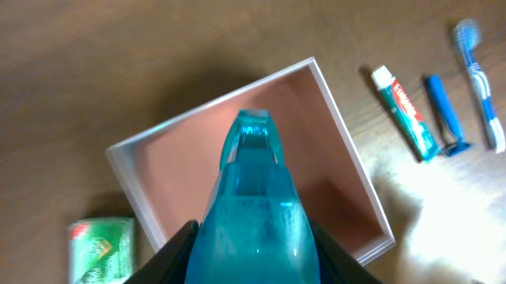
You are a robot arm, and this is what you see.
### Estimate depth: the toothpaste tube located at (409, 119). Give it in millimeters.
I'd estimate 333 mm.

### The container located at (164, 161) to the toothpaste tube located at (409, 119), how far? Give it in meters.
The distance is about 0.315 m.

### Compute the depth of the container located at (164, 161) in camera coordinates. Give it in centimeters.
It's about 30.0 cm away.

